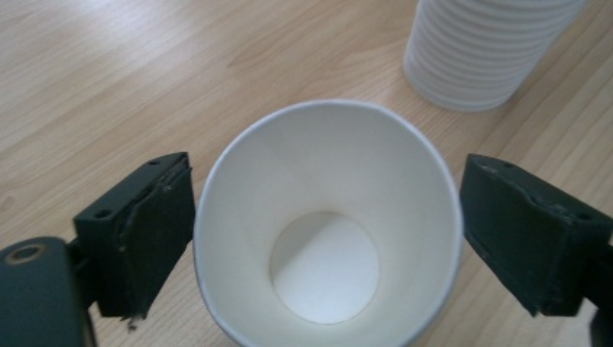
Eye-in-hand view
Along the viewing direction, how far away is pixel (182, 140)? Around 7.6 inches.
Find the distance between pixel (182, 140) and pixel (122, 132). I get 1.7 inches.
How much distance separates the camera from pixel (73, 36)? 9.6 inches.
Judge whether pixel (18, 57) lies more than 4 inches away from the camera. yes
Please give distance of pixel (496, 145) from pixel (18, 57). I'd say 13.4 inches.
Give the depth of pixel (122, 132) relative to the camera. It's roughly 7.9 inches from the lens.
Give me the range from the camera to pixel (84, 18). Approximately 10.0 inches.
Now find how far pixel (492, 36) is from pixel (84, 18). Roughly 11.6 inches.
